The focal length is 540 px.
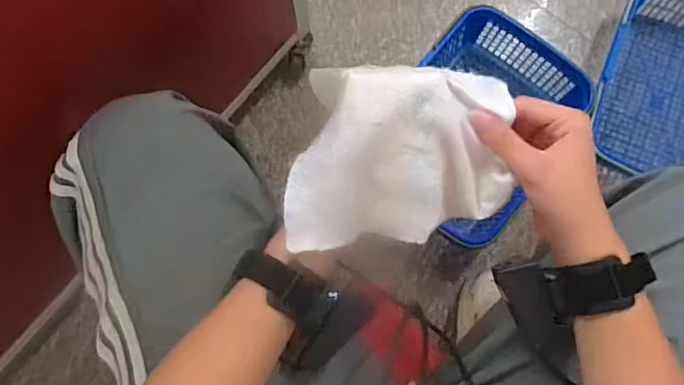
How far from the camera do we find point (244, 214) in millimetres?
445

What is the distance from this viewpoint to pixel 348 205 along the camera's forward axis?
38.6 cm

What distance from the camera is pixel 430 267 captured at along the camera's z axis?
2.958ft

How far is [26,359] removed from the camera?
0.859 meters

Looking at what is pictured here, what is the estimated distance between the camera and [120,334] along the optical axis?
402 millimetres

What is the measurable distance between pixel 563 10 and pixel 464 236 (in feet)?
1.528

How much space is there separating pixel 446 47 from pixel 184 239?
0.619 m

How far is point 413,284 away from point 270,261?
551 millimetres

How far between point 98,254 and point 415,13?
0.767 metres

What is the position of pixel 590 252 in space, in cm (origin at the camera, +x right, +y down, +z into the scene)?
(17.1, 4.1, 37.1)

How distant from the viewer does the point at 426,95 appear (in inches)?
14.81

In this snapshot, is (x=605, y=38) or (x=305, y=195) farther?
(x=605, y=38)

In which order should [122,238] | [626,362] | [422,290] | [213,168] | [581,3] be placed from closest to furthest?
[626,362] < [122,238] < [213,168] < [422,290] < [581,3]

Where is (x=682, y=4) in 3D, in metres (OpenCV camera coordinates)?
(0.601, -0.331, 0.951)

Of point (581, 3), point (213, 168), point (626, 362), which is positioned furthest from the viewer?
point (581, 3)

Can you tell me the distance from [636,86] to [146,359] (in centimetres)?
94.4

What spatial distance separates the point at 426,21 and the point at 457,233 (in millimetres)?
394

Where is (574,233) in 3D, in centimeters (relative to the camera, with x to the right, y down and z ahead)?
(16.1, 2.8, 37.4)

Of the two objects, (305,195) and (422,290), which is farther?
(422,290)

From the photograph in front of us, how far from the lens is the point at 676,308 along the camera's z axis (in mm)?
420

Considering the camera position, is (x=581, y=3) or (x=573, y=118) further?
(x=581, y=3)

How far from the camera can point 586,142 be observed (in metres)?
0.379

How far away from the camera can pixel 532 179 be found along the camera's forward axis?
37.8cm
